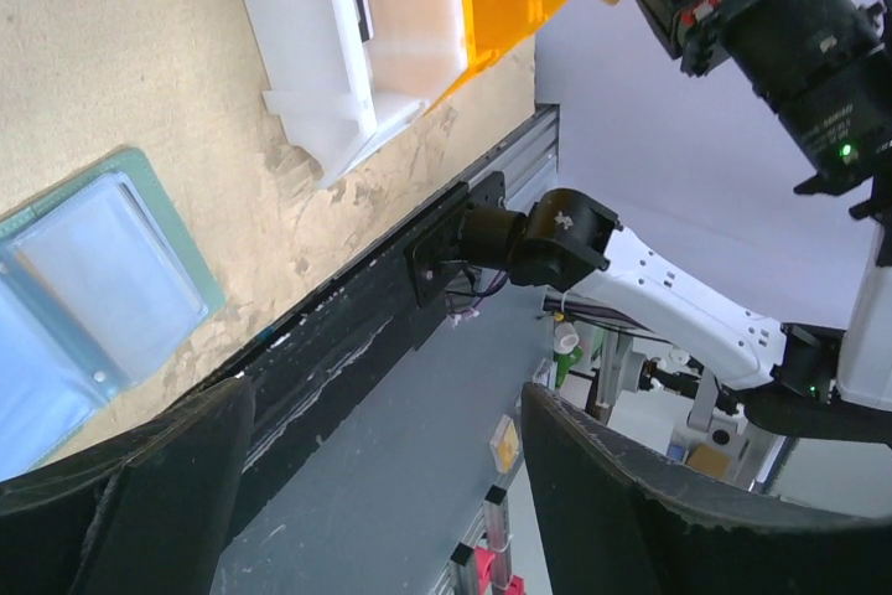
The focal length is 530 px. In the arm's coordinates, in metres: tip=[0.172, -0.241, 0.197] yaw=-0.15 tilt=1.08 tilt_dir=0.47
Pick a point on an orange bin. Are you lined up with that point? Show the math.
Orange bin: at (504, 31)
Where the gripper would land if lowered straight down: (57, 285)
Offset right in the image ≈ 0.343 m
Offset up in the image ≈ 0.152 m
Image right, in the arm's axes = (cos(yaw), sin(yaw)) = (cos(-0.15), sin(-0.15)) = (0.989, -0.149)
Image up, in the arm's axes = (-sin(yaw), cos(yaw)) = (0.149, 0.989)
Move = offset right · image right + offset up · image up = 0.343 · (0.989, -0.149) + 0.152 · (0.149, 0.989) = (0.362, 0.099) m
New position = tip + move = (0.172, -0.241) + (0.362, 0.099) = (0.534, -0.142) m
Distance to move = √(0.362² + 0.099²) = 0.375 m
Lined up (within 0.02 m)? 0.375 ≥ 0.02, so no
